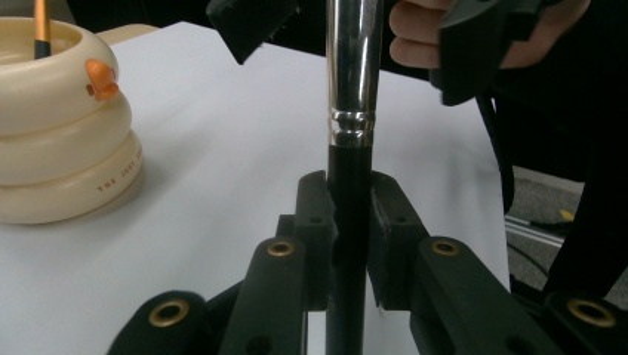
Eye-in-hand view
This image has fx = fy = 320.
line length point (x=134, y=227) to the makeup brush @ (x=351, y=89):
20 centimetres
the makeup brush @ (x=351, y=89) compared to point (x=134, y=227), nearer:
the makeup brush @ (x=351, y=89)
distance camera to point (x=40, y=151):
17 centimetres
point (x=523, y=259)–point (x=40, y=151) distance:
129 centimetres
point (x=523, y=259) depth from viewpoint:
109 centimetres
